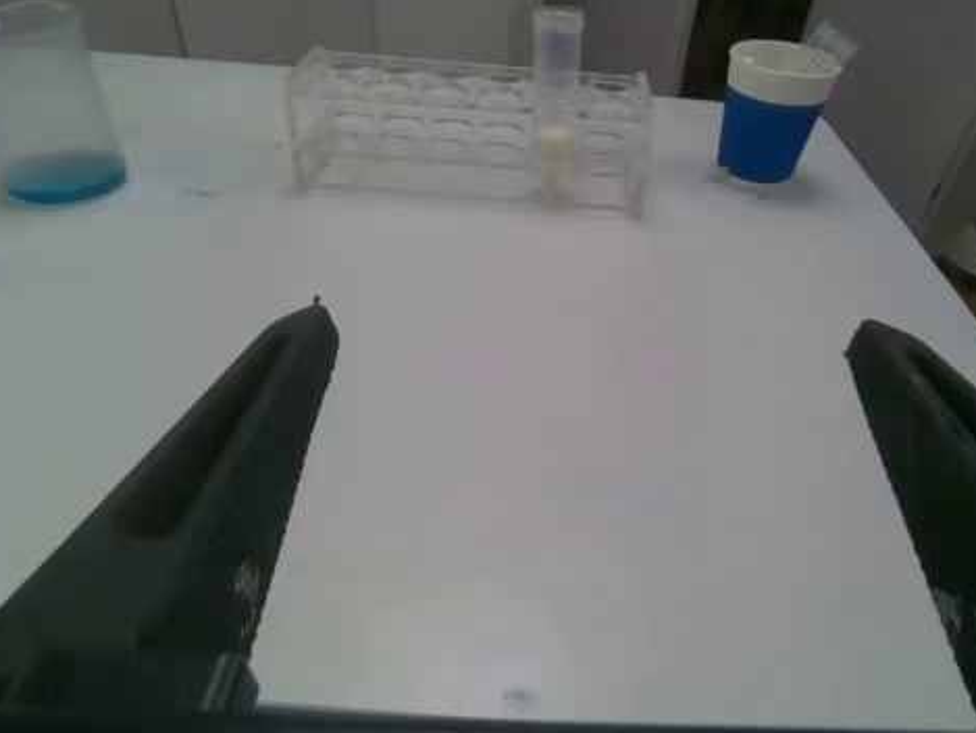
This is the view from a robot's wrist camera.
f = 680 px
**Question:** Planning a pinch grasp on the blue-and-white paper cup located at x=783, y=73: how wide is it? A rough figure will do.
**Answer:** 6 cm.

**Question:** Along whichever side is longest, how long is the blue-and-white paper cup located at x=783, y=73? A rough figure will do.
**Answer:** 10 cm.

